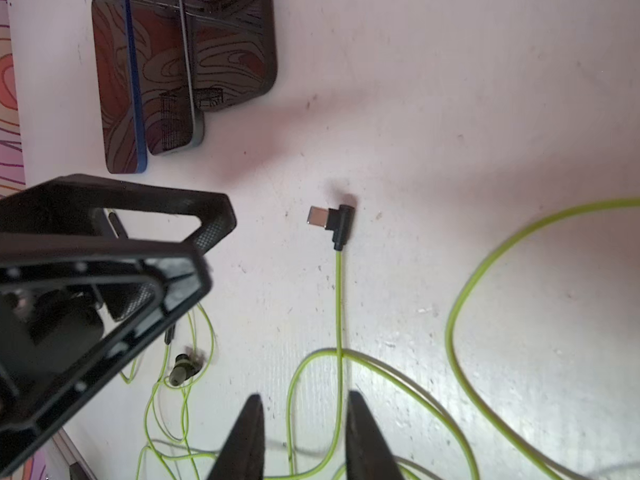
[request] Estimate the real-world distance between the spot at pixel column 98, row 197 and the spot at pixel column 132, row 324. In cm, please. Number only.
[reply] 6.9
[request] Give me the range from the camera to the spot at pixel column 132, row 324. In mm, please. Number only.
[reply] 113
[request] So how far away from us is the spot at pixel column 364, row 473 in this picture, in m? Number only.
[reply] 0.071
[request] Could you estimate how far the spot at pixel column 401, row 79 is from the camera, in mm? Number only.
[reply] 143
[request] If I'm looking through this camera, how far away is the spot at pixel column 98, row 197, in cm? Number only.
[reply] 15.1
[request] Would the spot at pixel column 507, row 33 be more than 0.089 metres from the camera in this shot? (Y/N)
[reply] Y
